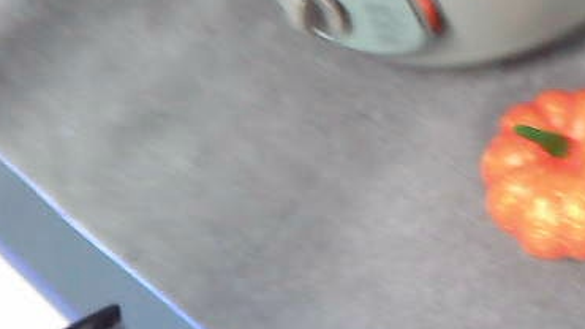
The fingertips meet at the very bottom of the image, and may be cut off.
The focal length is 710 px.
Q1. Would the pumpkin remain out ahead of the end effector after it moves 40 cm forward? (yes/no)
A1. No

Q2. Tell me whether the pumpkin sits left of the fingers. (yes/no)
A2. No

